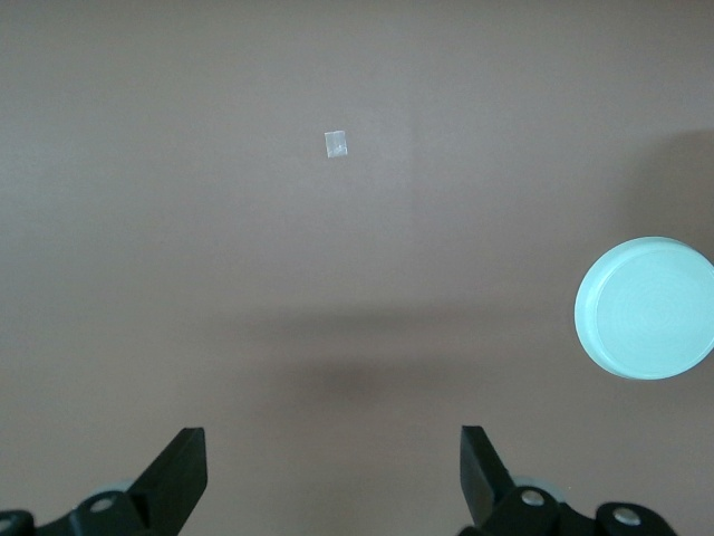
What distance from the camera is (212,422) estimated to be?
22.76 inches

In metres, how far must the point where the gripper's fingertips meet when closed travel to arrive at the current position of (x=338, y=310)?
0.388

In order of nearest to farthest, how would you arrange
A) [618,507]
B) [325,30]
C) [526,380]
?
1. [618,507]
2. [325,30]
3. [526,380]

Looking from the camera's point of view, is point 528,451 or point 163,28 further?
point 528,451

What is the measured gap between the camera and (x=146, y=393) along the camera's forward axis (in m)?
0.575

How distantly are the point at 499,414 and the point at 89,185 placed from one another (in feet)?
1.968

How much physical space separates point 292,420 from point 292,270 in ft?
0.660

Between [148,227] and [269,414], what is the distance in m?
0.288

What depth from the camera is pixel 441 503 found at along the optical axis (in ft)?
1.920

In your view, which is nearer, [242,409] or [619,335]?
[619,335]

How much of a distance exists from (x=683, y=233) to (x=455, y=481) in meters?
0.428

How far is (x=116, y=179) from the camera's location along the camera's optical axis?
21.07 inches

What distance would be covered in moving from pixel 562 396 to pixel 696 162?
328 mm

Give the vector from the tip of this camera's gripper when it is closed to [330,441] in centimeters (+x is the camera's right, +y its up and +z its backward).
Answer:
(-2.9, -16.4, -41.3)

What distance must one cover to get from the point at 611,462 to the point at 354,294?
1.349 feet

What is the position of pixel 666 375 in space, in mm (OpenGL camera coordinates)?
(381, -128, -533)

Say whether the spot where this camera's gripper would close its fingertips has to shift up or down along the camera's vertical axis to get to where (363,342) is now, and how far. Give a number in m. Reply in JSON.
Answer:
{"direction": "down", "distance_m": 0.027}

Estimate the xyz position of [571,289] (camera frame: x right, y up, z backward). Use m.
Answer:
(0.265, -0.021, -0.540)

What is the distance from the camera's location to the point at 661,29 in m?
0.493

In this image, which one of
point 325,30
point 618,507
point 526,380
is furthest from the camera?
point 526,380

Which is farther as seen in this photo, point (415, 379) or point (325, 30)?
point (415, 379)

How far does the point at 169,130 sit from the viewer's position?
52.5 cm

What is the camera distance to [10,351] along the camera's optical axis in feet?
1.877

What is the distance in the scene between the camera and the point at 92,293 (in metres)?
0.558

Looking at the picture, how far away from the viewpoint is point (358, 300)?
0.549m

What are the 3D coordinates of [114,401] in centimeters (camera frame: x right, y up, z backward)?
(-33.2, -17.3, -57.8)

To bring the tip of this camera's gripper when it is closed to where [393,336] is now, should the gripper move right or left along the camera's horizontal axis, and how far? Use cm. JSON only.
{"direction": "right", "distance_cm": 5.2}
